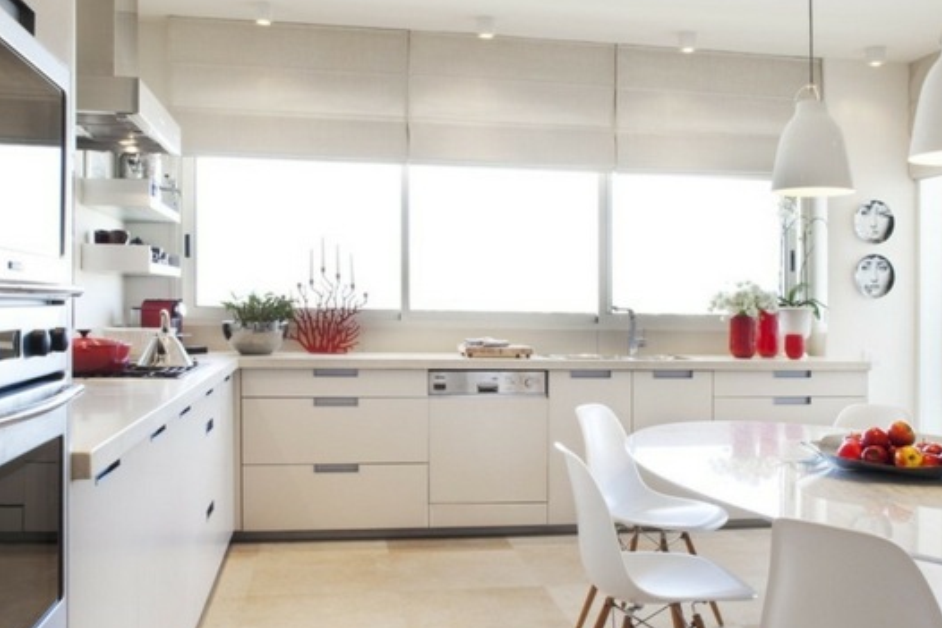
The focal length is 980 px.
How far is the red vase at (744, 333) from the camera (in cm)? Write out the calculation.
Edges: (742, 312), (742, 359)
Real size ≈ 25.8 cm
Apparent size = 359 - 312 = 47 px
Depth = focal length * real size / apparent size = 980 * 25.8 / 47 = 538.0 cm
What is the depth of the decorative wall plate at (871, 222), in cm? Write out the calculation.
Edges: (873, 199), (873, 244)
Real size ≈ 27.0 cm
Apparent size = 244 - 199 = 45 px
Depth = focal length * real size / apparent size = 980 * 27.0 / 45 = 588.0 cm
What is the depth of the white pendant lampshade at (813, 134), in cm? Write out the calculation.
Edges: (813, 84), (813, 198)
Real size ≈ 37.3 cm
Apparent size = 198 - 84 = 114 px
Depth = focal length * real size / apparent size = 980 * 37.3 / 114 = 320.6 cm
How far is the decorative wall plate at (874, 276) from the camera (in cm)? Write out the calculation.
Edges: (875, 253), (875, 299)
Real size ≈ 27.6 cm
Apparent size = 299 - 253 = 46 px
Depth = focal length * real size / apparent size = 980 * 27.6 / 46 = 588.0 cm
